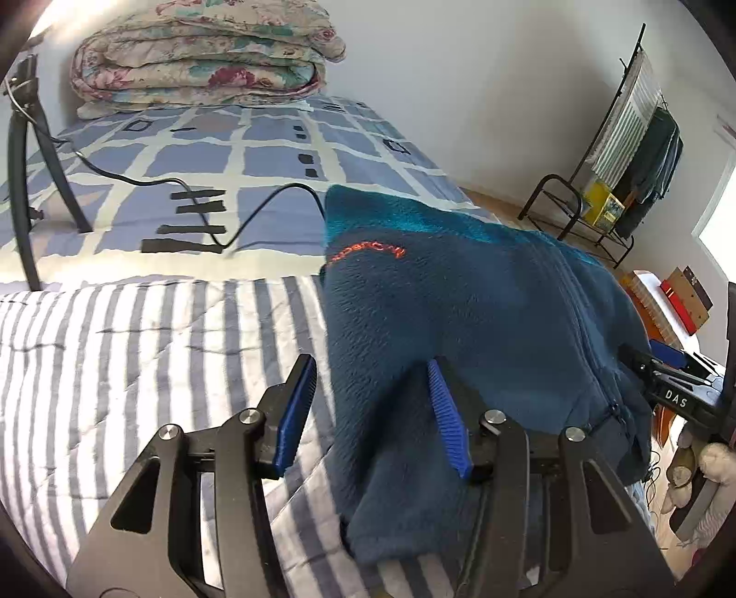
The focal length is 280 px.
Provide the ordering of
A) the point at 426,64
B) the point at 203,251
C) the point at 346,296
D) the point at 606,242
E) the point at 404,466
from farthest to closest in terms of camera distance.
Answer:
the point at 606,242 > the point at 426,64 > the point at 203,251 > the point at 346,296 > the point at 404,466

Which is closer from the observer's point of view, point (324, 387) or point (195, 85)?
point (324, 387)

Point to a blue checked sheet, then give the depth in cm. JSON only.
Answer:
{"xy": [258, 157], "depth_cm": 37.0}

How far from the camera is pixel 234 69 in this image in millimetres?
464

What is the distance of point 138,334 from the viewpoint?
13.4cm

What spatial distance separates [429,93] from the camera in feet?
3.309

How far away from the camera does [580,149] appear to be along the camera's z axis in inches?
51.80

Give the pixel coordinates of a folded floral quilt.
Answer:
[203, 55]

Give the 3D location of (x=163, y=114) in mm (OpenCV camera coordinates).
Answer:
(-455, -394, 414)

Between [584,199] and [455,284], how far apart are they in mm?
1964

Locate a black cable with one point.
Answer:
[201,214]

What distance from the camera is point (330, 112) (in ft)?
2.401

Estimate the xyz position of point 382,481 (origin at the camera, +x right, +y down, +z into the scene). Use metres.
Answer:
(0.005, 0.072, 0.091)

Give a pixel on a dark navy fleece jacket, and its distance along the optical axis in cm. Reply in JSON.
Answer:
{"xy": [459, 313], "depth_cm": 13.8}

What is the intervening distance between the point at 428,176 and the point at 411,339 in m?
0.484

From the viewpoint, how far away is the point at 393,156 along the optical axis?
552 mm

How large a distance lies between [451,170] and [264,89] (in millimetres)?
1060

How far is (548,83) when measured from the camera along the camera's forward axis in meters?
0.981

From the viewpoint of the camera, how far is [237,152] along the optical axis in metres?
0.366

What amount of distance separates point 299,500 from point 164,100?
0.760 metres

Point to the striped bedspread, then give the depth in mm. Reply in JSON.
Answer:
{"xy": [138, 350], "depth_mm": 128}

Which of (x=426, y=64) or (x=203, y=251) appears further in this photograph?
(x=426, y=64)

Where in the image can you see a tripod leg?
(23, 193)
